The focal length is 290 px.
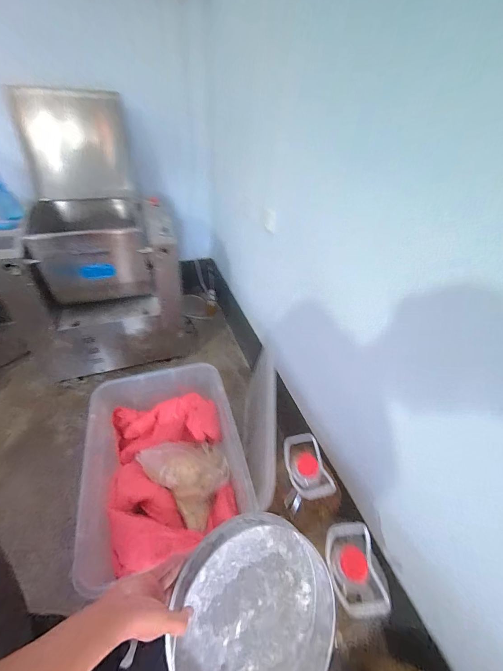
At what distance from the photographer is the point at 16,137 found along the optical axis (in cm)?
140.9

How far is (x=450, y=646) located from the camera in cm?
77.0

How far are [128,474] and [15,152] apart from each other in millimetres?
1687

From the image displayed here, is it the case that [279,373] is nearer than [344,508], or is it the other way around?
[344,508]

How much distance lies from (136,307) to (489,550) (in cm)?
166.7

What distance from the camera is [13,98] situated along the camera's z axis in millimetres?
1359

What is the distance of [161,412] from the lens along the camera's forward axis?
1261mm

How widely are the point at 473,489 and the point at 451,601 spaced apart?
0.294m

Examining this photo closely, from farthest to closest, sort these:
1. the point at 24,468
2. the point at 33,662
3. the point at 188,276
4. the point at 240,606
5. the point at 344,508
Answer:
the point at 188,276, the point at 24,468, the point at 344,508, the point at 240,606, the point at 33,662

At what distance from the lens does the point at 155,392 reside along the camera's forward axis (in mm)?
1285

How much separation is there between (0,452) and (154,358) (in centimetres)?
87.1

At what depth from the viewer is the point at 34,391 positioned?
5.331 ft

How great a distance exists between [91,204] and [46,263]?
530 mm

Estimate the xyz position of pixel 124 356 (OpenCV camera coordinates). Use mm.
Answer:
(-794, 128, 1764)

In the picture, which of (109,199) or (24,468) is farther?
(109,199)

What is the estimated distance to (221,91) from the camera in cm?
105.2

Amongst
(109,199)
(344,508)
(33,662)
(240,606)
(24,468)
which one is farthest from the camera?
(109,199)

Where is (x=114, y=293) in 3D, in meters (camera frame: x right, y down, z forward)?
(-0.764, -0.234, 1.561)

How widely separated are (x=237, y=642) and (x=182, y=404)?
2.685ft

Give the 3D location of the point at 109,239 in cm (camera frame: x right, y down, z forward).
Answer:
(-69.1, -46.9, 135.7)

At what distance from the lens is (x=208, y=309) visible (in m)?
2.231

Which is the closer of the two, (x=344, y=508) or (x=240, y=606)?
(x=240, y=606)

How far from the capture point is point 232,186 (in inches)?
59.07
